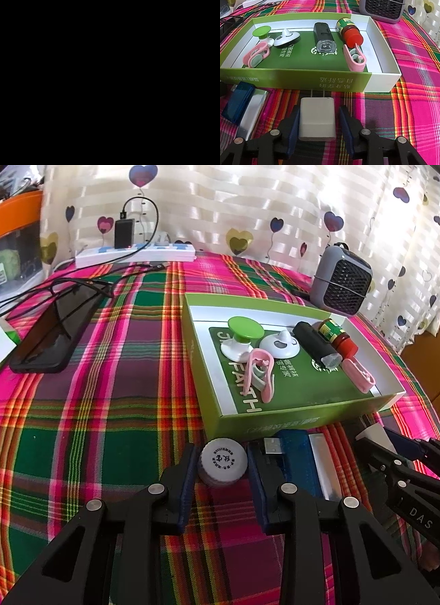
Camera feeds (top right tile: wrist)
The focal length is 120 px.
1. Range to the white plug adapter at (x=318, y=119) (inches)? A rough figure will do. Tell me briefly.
Looks like 4 in.
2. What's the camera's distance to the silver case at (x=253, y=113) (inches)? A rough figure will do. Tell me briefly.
5 in from the camera.
